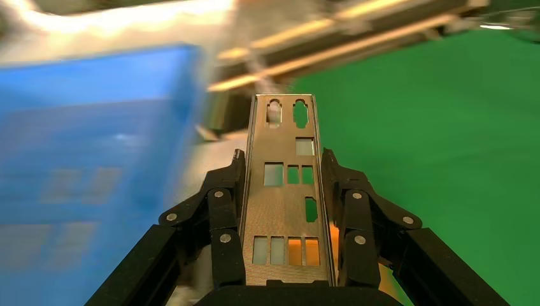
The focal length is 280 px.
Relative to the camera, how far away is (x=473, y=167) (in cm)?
47.6

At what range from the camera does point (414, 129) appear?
55.9cm

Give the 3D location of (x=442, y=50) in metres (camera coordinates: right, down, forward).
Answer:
(0.436, -0.267, 0.695)

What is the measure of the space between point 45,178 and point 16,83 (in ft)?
0.741

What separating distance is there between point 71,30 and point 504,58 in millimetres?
950

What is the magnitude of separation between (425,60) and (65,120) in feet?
2.515

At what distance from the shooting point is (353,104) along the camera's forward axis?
2.166 ft

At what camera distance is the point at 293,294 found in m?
0.071

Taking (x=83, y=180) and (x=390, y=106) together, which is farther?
(x=390, y=106)

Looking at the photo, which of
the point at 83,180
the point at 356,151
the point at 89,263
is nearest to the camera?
the point at 89,263

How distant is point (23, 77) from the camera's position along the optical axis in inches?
17.53

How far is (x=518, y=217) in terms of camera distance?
410 mm

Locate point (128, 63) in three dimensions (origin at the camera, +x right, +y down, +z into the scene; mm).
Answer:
(-191, -125, 370)

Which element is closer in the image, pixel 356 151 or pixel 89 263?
pixel 89 263

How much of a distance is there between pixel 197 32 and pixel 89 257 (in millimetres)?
402

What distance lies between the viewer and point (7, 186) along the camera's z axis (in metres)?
0.347

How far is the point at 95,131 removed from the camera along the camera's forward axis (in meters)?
0.381

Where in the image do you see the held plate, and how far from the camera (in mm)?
(286, 198), 153 mm
